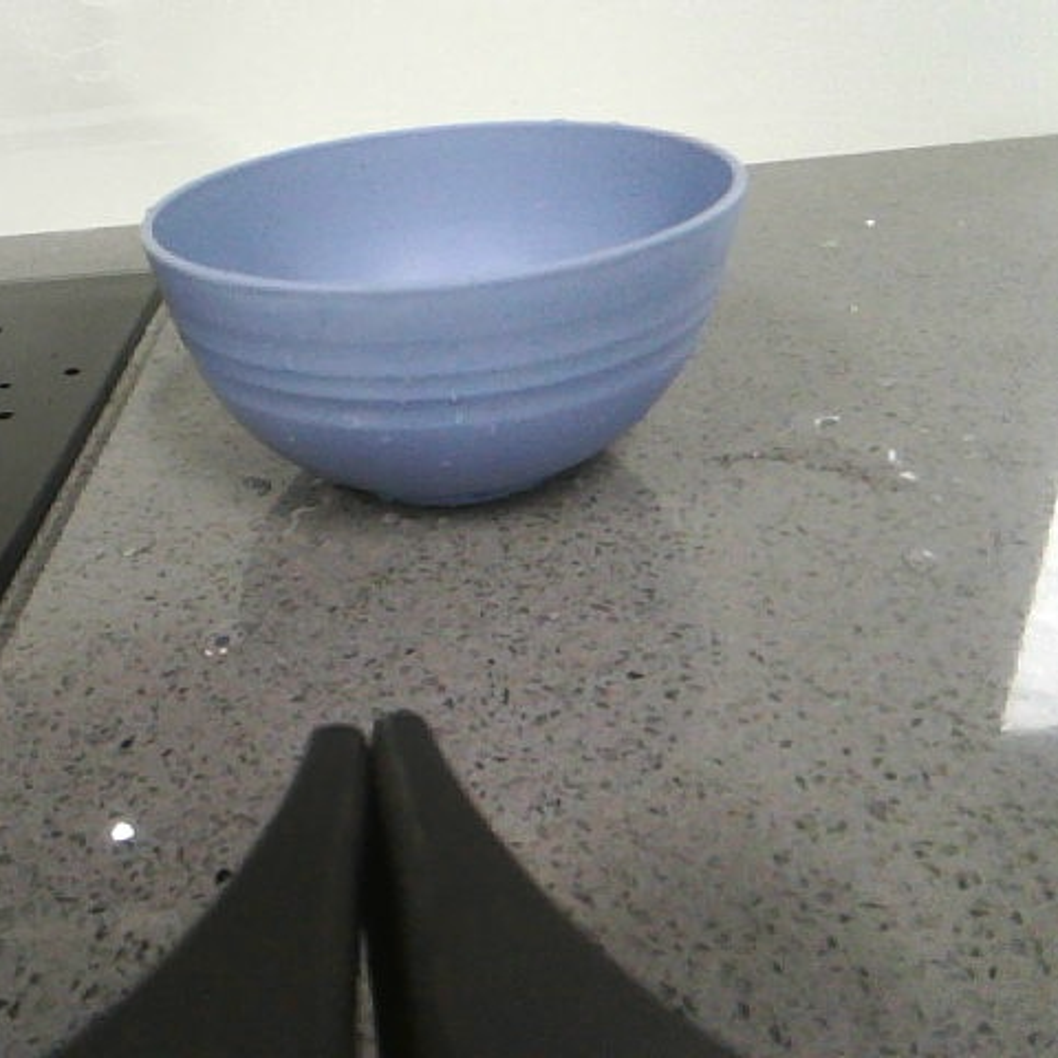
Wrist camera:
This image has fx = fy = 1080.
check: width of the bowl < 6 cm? nope
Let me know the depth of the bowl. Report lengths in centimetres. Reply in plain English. About 21.4 cm.
